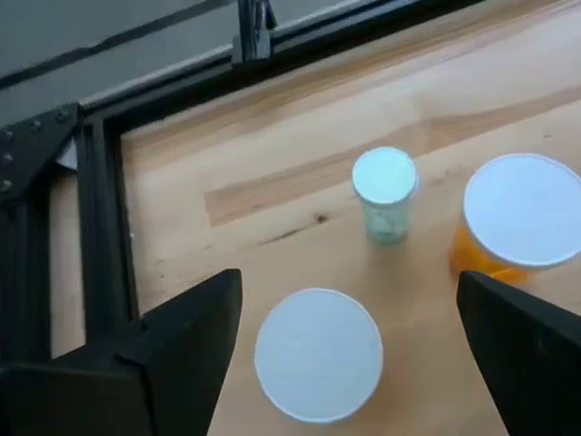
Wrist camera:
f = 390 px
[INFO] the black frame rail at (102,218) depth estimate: 246 mm
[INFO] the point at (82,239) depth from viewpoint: 243 mm
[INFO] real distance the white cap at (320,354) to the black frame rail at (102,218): 173 mm
